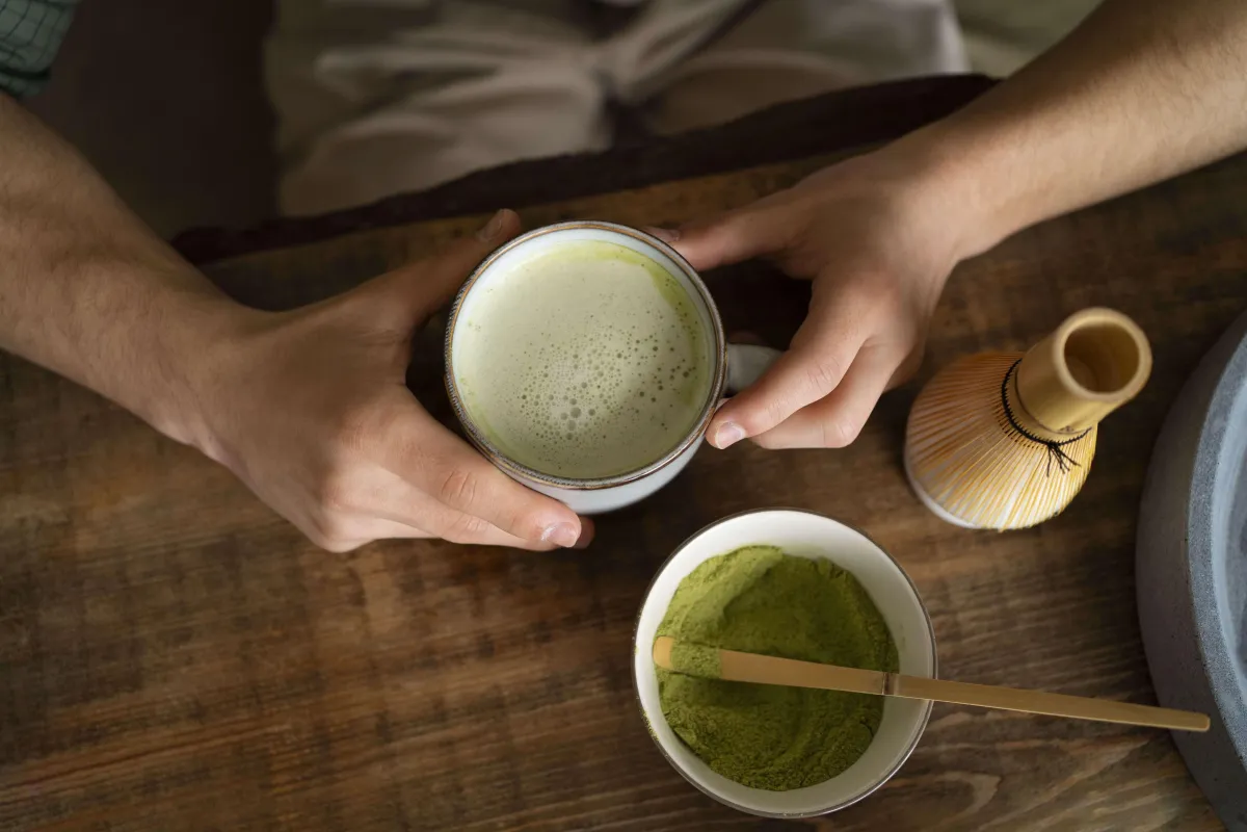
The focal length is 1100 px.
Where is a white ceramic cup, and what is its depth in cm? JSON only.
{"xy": [649, 470], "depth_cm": 31.3}
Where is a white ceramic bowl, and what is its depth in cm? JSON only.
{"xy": [881, 594], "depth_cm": 35.1}
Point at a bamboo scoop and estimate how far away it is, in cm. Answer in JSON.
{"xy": [908, 685], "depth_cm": 33.0}
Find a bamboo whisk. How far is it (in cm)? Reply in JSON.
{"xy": [1022, 423], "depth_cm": 32.6}
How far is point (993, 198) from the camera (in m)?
0.39
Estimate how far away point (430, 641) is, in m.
0.38
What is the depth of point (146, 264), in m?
0.40
